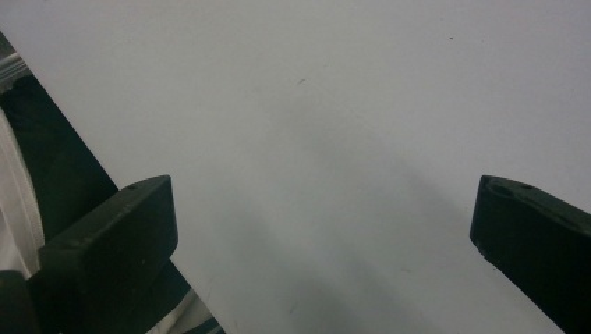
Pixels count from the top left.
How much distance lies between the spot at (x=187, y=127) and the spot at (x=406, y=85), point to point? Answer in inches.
5.2
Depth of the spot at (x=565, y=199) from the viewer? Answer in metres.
0.147
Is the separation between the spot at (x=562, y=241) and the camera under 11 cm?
yep
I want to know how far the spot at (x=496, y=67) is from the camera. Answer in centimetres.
18.5
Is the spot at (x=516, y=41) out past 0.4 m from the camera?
nope
